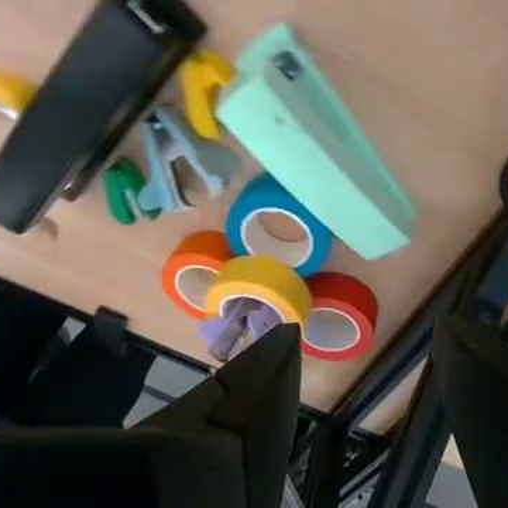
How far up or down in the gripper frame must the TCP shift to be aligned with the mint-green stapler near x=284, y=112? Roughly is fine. up: 5 cm
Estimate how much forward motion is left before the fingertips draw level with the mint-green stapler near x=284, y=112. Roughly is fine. 9 cm
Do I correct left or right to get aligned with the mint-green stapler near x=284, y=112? left
